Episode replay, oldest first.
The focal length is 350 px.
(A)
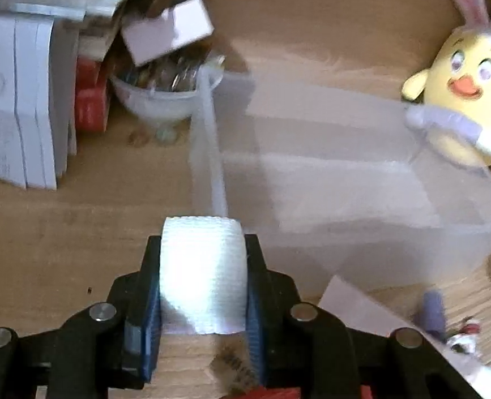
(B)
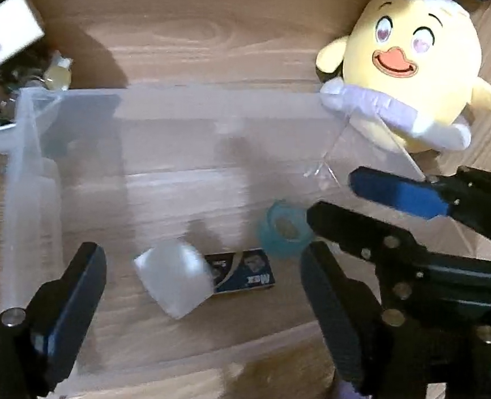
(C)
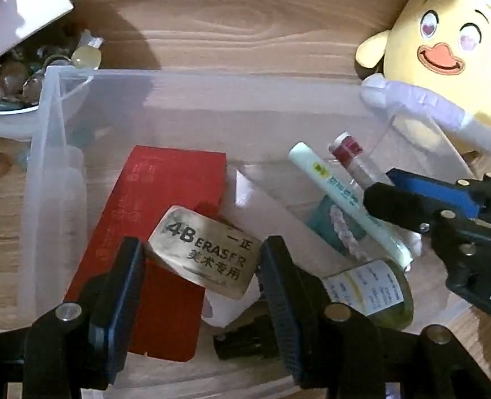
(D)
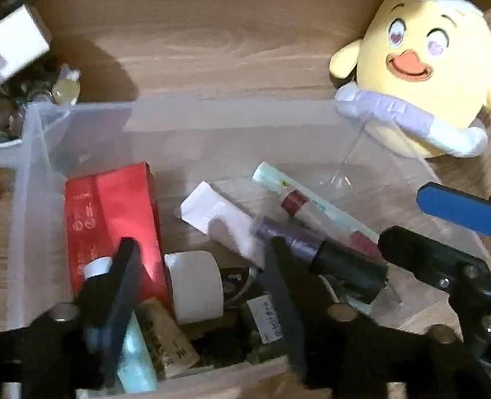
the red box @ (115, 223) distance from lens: 19 centimetres
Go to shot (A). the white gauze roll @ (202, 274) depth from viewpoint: 9 centimetres
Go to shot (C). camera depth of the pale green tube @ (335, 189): 21 centimetres
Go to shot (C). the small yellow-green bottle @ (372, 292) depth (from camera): 15 centimetres
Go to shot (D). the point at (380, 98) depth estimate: 29 centimetres
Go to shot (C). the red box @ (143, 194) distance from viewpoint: 17 centimetres
